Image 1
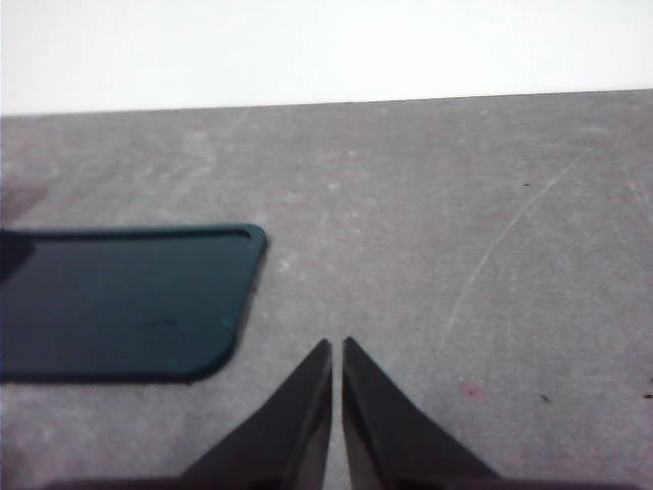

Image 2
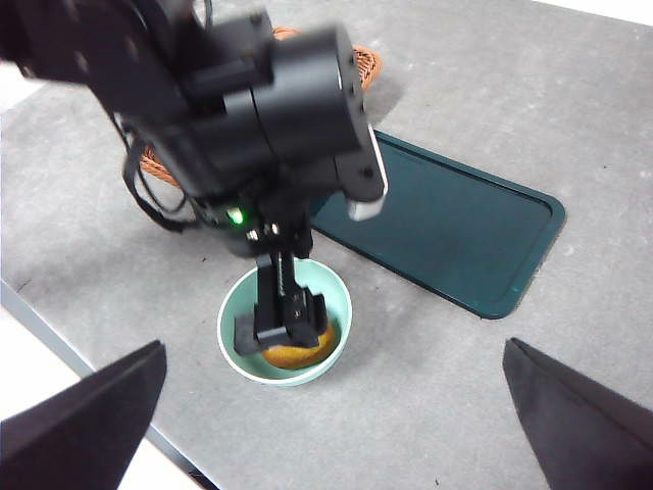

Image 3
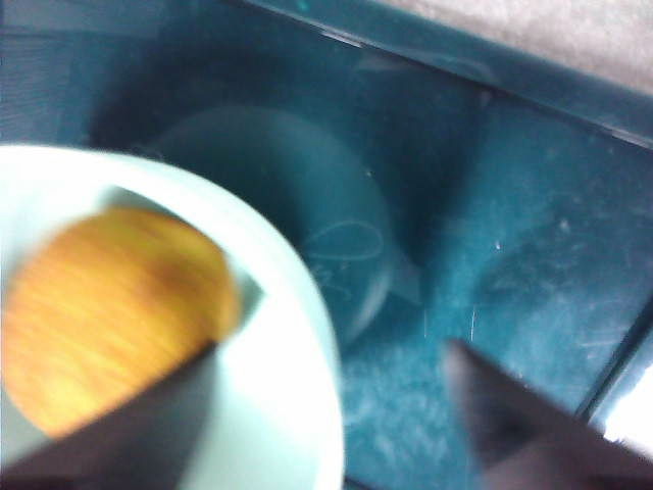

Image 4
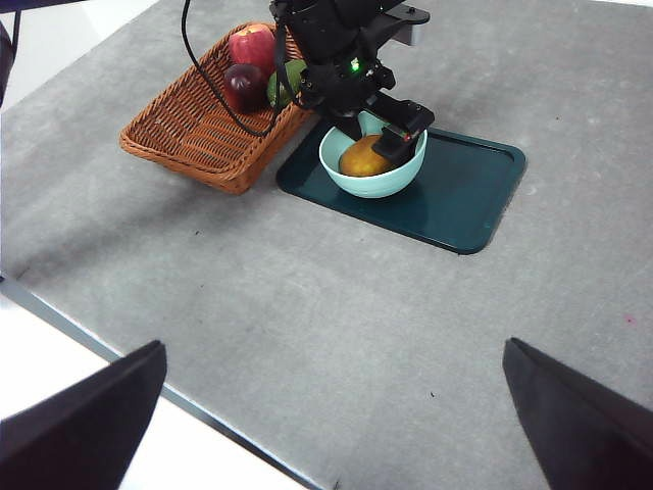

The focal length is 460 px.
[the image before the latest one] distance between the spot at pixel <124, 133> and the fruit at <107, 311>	6.2 centimetres
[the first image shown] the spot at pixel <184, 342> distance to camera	28.8 centimetres
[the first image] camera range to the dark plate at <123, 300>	32.7 centimetres
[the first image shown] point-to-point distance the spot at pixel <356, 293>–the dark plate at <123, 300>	16.5 centimetres
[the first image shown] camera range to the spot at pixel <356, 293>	32.1 centimetres
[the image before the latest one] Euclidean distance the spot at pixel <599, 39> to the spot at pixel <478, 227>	5.4 centimetres
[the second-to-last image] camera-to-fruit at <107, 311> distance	10.7 centimetres
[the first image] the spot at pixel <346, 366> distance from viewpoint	10.5 centimetres
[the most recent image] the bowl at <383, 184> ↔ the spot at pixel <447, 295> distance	13.2 centimetres
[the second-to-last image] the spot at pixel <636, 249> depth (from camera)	12.5 centimetres
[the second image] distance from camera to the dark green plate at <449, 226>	49.5 centimetres
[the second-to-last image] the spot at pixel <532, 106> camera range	11.7 centimetres
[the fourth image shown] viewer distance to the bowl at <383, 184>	48.3 centimetres
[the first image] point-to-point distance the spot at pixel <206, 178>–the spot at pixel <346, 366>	42.9 centimetres
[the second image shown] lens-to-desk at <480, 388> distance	40.0 centimetres
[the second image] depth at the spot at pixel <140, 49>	18.7 centimetres
